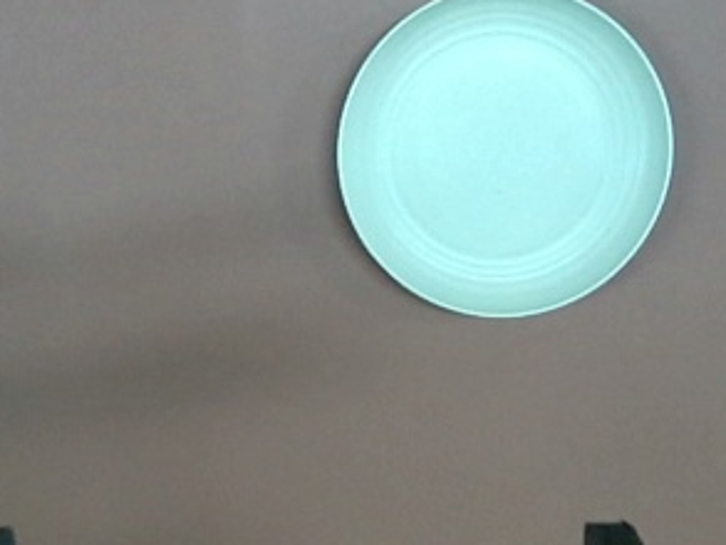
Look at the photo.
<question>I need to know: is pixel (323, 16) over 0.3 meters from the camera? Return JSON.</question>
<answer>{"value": true}</answer>
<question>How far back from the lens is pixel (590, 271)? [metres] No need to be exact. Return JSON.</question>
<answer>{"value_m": 0.67}</answer>
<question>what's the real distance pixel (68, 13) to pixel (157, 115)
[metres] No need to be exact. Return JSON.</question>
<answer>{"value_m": 0.09}</answer>
